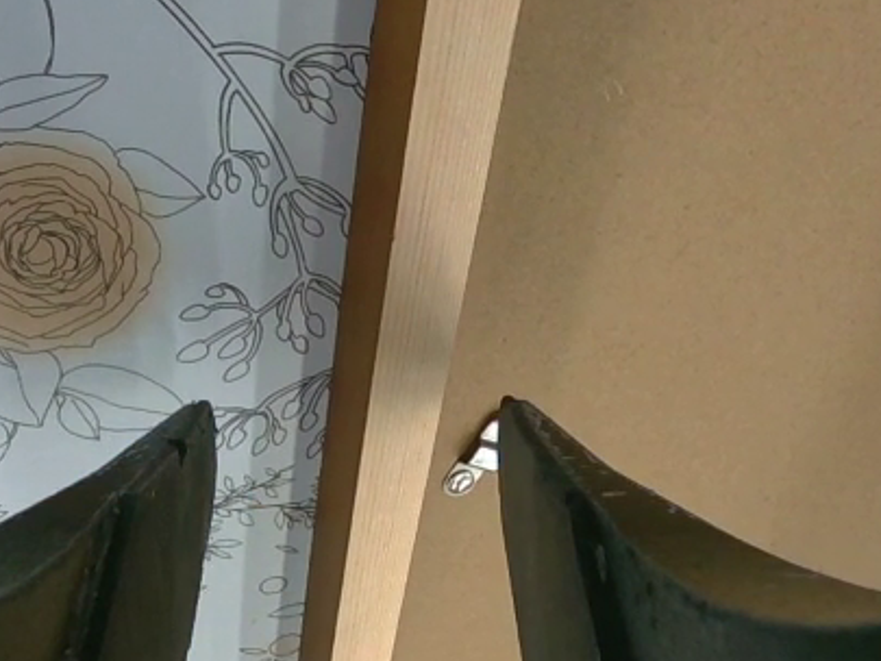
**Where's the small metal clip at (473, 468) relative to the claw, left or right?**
Right.

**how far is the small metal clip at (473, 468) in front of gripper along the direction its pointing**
Approximately 1.2cm.

